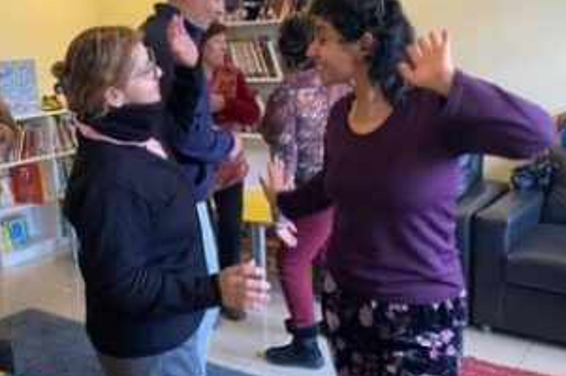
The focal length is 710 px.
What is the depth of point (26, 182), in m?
4.93
